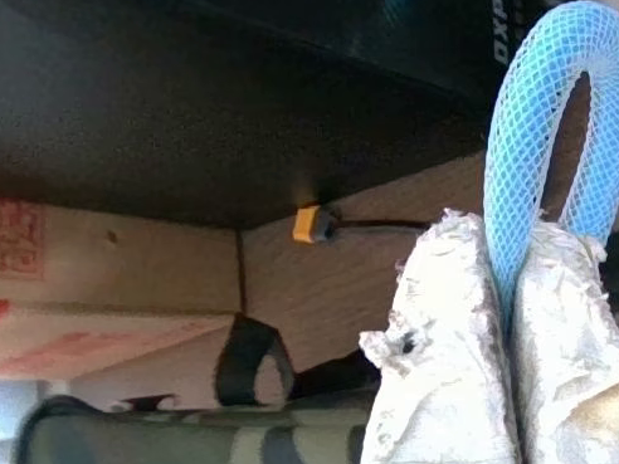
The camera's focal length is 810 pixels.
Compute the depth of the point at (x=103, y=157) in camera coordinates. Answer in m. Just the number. 0.421
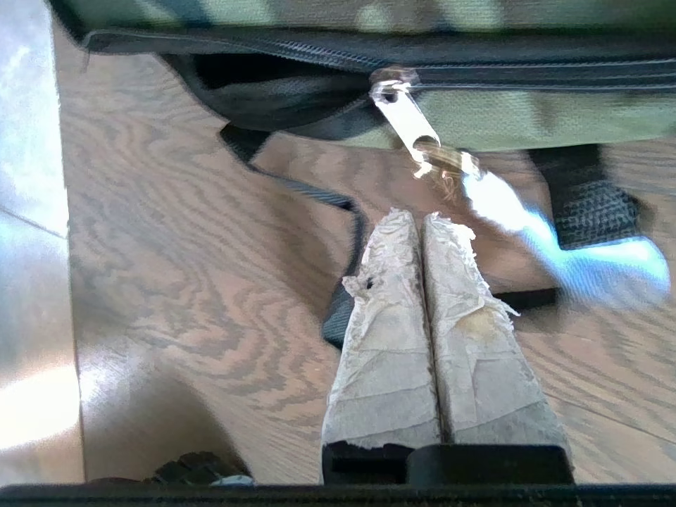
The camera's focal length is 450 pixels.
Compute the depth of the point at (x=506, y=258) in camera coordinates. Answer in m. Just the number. 0.267
